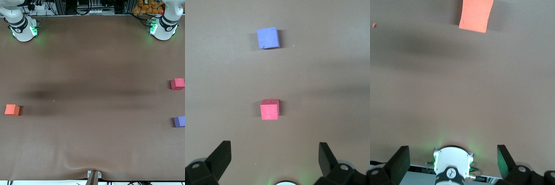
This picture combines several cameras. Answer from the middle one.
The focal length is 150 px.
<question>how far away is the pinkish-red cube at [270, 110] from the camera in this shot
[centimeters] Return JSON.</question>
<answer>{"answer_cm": 53.7}</answer>
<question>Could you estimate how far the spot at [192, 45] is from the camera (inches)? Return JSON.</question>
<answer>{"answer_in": 22.0}</answer>
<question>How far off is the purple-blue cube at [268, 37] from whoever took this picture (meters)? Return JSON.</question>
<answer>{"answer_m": 0.469}</answer>
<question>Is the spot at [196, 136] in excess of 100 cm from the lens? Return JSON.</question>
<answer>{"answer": false}</answer>
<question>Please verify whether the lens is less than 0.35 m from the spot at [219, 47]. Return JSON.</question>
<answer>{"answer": false}</answer>
